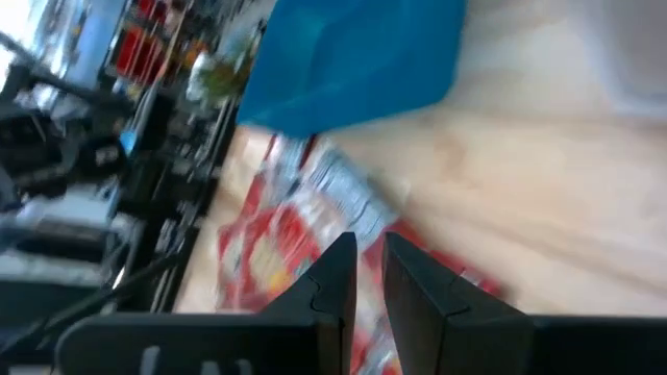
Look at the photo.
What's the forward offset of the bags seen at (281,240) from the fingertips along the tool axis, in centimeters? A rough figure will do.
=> 17 cm or so.
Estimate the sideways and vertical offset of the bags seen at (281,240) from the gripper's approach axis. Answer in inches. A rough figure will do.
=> It's 2 in left and 4 in down.
